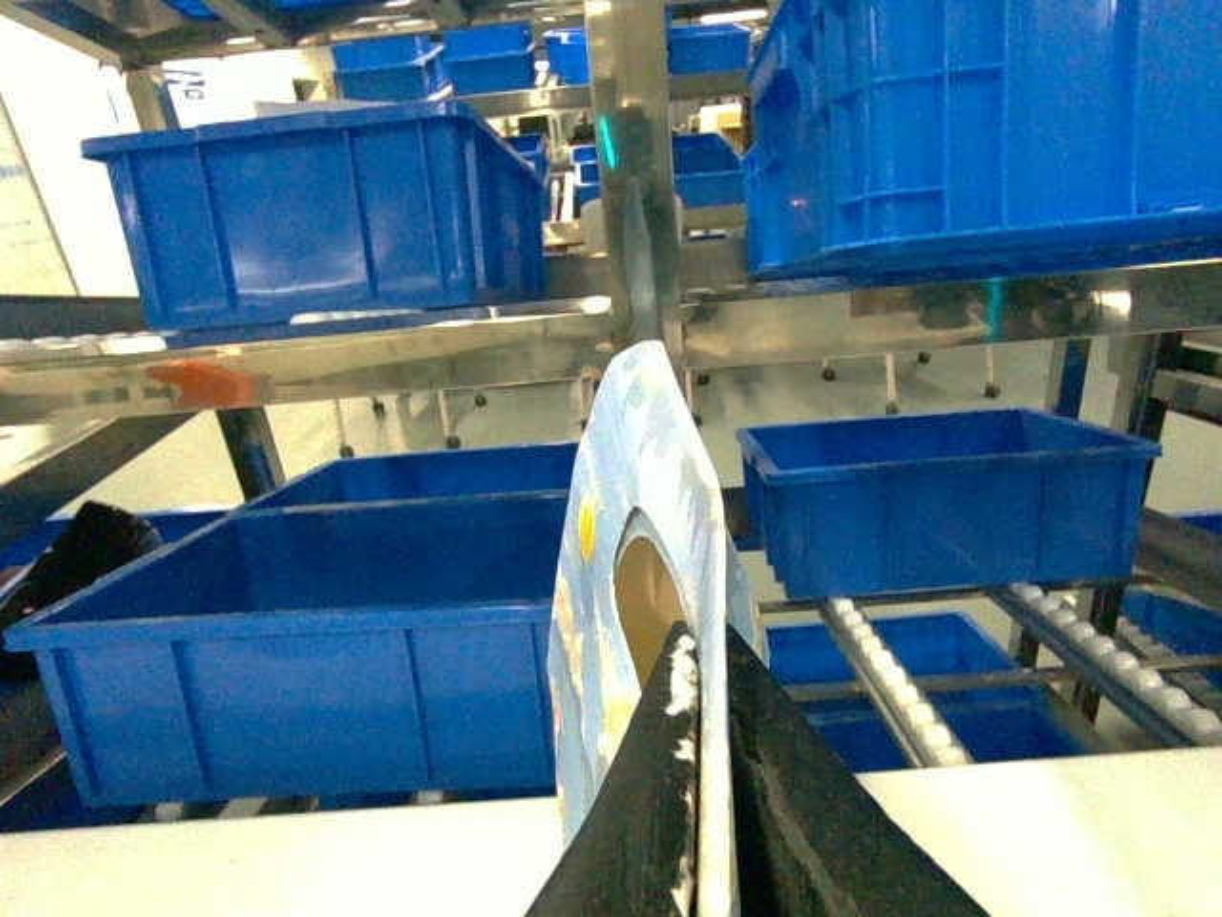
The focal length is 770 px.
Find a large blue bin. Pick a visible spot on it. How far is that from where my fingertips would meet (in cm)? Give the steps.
Where the fingertips would meet: pixel (693, 644), depth ≈ 10.0 cm
Large blue bin: pixel (260, 220), depth ≈ 69.5 cm
Ahead = object depth - fingertip depth = 69.5 - 10.0 = 59.5 cm
Right of the fingertips ≈ -34.1 cm
Down from the fingertips ≈ -25.0 cm
Distance = √(ahead² + right² + down²) = √(59.5² + (-34.1)² + (-25.0)²) = 73.0 cm
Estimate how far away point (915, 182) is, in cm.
39.5
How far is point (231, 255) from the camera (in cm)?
70.6
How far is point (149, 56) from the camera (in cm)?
103.7
